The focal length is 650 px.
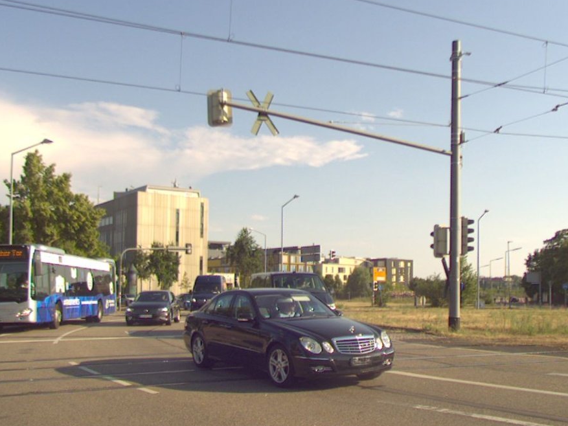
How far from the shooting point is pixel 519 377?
10.6m

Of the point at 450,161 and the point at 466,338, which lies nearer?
the point at 466,338

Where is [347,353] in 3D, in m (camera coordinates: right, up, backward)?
(0.96, -2.05, -9.56)

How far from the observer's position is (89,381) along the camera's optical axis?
10.4 m

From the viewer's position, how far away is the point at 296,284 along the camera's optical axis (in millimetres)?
20510

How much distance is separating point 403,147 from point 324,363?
10959 mm

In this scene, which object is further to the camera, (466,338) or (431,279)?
(431,279)

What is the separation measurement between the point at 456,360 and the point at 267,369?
211 inches

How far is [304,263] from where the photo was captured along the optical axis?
49.5 metres

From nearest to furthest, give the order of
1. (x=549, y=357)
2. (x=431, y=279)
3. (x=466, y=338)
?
(x=549, y=357), (x=466, y=338), (x=431, y=279)

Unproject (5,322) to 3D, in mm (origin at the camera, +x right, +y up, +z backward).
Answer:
(-9499, -3637, -21736)

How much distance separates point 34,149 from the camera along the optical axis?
126 ft

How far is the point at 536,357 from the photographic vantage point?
13926 millimetres

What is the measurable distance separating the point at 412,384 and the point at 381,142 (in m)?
10.0

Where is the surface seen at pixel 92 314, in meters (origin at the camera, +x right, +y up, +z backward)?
(-8.63, -4.47, -28.80)

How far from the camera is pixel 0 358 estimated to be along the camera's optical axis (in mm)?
14422

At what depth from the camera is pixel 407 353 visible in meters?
14.7

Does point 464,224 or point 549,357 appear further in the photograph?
point 464,224

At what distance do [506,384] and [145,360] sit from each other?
737 cm

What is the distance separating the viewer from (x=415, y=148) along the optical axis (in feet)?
63.2

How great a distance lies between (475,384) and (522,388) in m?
0.70

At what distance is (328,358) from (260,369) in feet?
3.33

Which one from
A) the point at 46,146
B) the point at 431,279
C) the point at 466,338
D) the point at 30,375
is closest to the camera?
the point at 30,375
